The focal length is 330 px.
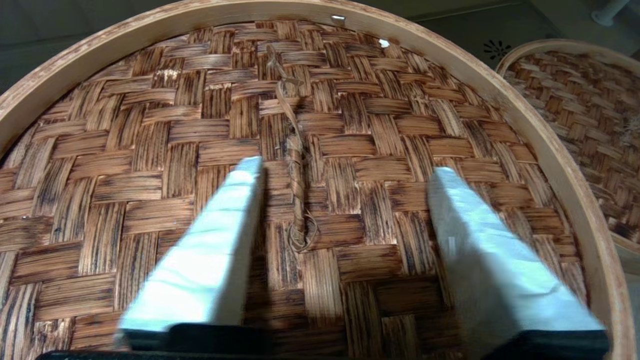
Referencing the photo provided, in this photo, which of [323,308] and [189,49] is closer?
[323,308]

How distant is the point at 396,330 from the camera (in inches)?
4.31

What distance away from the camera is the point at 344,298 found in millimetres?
113

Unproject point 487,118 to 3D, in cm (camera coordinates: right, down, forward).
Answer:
(8.4, -3.3, 16.2)

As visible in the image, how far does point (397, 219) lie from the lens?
0.129m

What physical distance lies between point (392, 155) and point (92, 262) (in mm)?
121

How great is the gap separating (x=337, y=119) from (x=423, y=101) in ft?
0.152

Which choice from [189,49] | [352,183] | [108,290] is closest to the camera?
[108,290]

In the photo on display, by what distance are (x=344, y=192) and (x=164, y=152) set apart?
7.6cm

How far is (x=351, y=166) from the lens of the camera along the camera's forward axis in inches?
5.42

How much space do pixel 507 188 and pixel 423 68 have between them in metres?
0.076

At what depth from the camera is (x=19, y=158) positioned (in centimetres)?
12.6

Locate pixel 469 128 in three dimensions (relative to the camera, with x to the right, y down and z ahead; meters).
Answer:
(0.072, -0.027, 0.157)

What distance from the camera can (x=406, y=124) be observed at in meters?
0.152

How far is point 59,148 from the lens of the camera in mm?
130

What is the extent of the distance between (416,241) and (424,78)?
0.090 metres

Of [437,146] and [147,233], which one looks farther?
[437,146]

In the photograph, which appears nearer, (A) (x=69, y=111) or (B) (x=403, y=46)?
(A) (x=69, y=111)

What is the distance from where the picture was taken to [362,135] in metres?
0.146

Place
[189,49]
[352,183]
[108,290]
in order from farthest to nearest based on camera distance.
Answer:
[189,49], [352,183], [108,290]

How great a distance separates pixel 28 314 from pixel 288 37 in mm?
160

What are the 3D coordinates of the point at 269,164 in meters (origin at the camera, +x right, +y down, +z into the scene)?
(-0.021, -0.008, 0.135)

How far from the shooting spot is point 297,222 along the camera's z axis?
12.2cm
